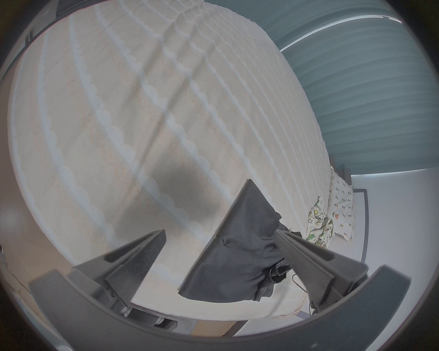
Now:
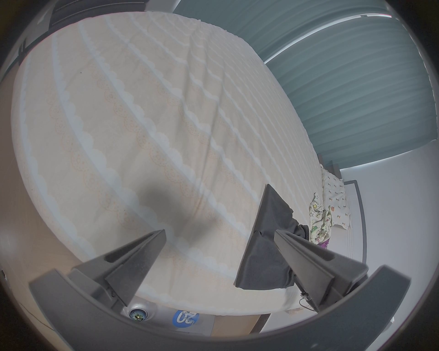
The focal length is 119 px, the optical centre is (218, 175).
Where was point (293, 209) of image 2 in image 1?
[284, 214]
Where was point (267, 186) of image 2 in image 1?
[248, 181]
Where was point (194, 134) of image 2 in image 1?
[145, 110]
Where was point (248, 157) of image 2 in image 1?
[224, 142]
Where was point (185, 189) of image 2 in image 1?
[121, 173]
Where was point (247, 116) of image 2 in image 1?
[235, 95]
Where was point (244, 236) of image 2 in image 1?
[201, 239]
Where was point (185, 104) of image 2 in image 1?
[144, 78]
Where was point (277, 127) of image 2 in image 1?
[280, 114]
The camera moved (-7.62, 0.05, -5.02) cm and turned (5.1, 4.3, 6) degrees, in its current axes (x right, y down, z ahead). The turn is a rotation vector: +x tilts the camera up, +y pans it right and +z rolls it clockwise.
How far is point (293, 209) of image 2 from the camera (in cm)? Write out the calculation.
Match in image 1: (284, 214)
Lens distortion: too large to triangulate
Depth by eye ~ 37.6 cm
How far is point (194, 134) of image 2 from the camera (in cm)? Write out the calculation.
Match in image 1: (145, 110)
Lens distortion: too large to triangulate
Depth by eye ~ 17.9 cm
